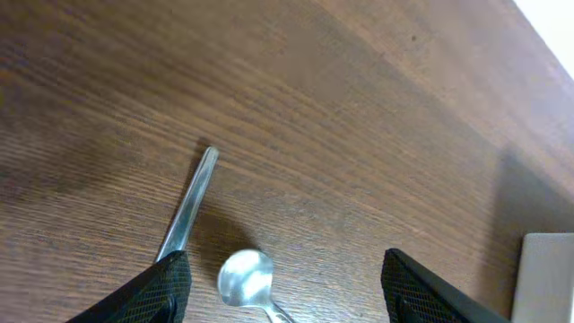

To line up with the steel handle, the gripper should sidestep left.
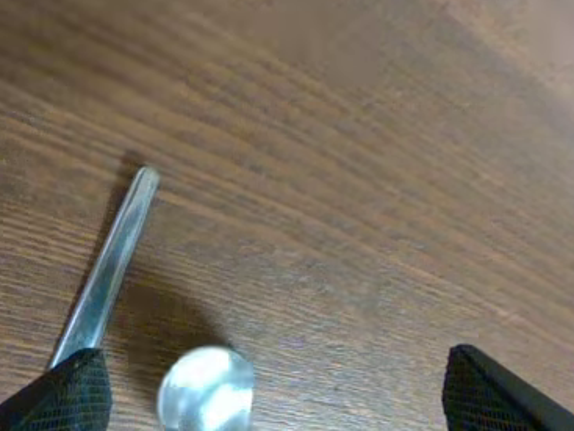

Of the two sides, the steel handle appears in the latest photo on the left.
